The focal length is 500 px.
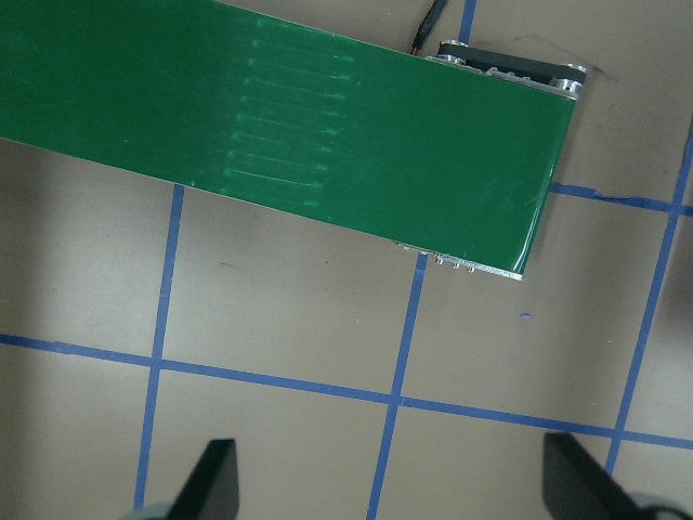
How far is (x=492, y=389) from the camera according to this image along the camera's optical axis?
1.698 feet

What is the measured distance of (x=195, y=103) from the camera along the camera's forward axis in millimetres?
407

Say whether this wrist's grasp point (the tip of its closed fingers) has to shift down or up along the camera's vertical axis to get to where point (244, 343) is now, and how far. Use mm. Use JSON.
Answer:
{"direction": "down", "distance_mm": 28}

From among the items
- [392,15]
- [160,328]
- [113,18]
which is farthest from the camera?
[160,328]

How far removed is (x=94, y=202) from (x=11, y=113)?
0.105 meters

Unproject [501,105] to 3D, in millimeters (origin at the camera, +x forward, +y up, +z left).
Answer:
(411, 124, -122)

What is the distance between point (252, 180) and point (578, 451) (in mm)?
336

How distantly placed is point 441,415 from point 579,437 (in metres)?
0.150

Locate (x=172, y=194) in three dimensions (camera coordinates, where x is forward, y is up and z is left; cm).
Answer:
(48.4, 6.0, 17.4)

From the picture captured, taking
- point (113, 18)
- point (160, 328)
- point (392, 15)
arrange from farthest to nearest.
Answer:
point (160, 328) > point (392, 15) > point (113, 18)

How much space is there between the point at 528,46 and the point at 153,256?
1.362 ft

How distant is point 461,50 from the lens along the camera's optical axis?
0.428m

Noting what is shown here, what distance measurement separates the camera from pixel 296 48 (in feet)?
1.325

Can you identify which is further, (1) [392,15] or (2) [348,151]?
(1) [392,15]

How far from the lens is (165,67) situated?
1.327ft

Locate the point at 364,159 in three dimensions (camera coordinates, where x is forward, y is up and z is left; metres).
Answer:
(0.413, 0.080, -0.009)

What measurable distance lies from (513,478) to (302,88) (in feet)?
1.463

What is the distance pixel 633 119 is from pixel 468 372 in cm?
29.7

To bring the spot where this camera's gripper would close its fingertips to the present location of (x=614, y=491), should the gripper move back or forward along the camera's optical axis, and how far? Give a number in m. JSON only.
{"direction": "back", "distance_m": 0.048}

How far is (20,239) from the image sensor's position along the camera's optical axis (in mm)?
487

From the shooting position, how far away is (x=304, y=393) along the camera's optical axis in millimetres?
514

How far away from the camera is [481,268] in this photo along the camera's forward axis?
1.399 feet

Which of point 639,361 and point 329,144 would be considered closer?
point 329,144

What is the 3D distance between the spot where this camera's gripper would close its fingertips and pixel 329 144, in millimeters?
296

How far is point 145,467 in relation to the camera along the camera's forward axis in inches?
20.51

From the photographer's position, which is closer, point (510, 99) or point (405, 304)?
point (510, 99)

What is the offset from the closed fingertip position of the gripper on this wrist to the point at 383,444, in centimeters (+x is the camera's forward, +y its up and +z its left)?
(36.3, -13.6, -2.1)
